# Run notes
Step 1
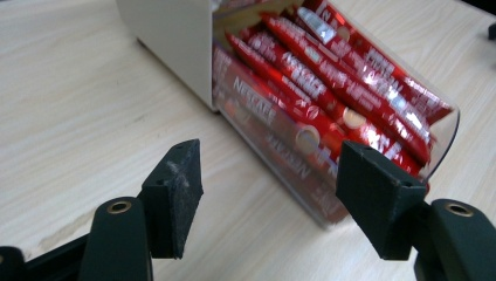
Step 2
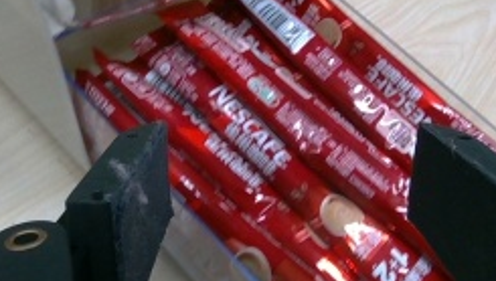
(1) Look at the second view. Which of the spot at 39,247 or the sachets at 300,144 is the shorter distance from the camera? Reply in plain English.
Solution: The spot at 39,247 is in front.
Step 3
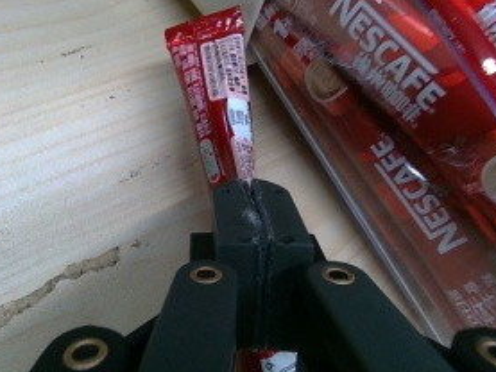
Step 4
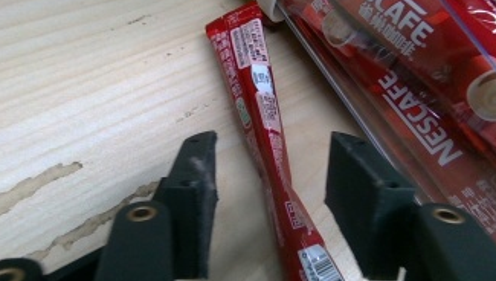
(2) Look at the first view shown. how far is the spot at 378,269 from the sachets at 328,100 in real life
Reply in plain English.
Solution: My estimate is 4.7 inches.
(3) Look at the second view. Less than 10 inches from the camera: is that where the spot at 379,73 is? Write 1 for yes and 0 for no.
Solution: 1
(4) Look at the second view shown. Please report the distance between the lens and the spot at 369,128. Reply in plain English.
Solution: The camera is 7.0 inches from the spot at 369,128.
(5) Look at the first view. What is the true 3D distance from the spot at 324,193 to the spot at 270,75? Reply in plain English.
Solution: roughly 3.3 inches
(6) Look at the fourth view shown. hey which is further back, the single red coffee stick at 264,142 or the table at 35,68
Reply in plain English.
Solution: The table is more distant.
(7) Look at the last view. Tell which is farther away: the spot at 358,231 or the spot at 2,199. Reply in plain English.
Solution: The spot at 2,199.
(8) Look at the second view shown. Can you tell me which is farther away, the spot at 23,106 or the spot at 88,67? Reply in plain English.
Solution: The spot at 23,106 lies farther out.
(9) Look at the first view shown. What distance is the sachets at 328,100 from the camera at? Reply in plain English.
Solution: Maybe 6.4 inches.
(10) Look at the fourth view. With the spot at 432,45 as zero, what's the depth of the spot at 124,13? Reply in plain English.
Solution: Depth difference is 2.5 inches.
